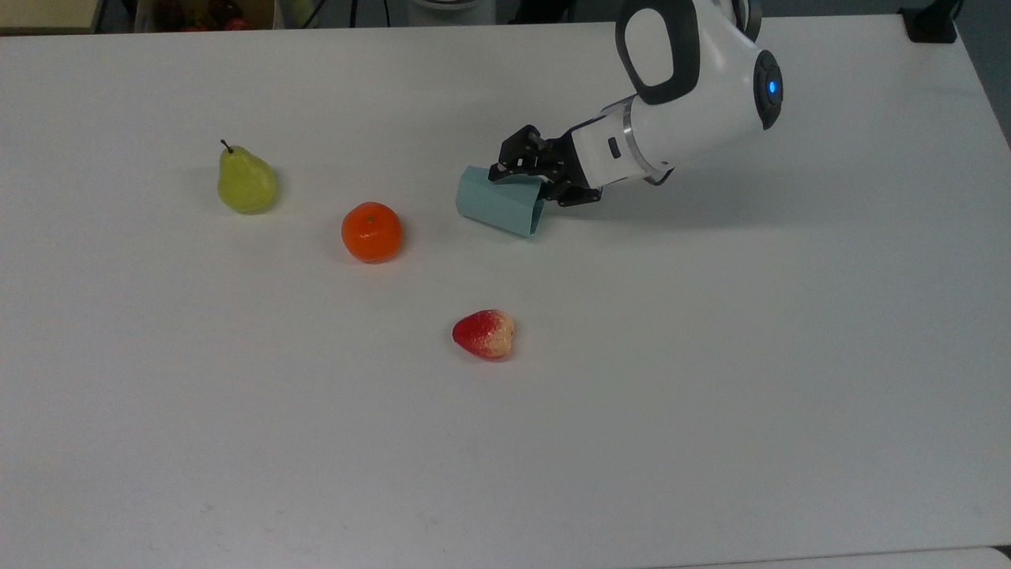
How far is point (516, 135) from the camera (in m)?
0.82
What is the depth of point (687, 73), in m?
0.66
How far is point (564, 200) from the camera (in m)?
0.90
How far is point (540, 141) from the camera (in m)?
0.81
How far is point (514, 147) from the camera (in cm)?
81.5
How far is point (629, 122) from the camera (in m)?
0.72
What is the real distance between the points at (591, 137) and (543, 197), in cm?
20.1
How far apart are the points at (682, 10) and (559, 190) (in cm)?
27.6
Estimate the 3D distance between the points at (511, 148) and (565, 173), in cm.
7.3
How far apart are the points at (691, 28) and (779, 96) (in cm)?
10.7
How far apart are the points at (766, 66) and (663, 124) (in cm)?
10.6
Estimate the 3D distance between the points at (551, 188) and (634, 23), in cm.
26.6
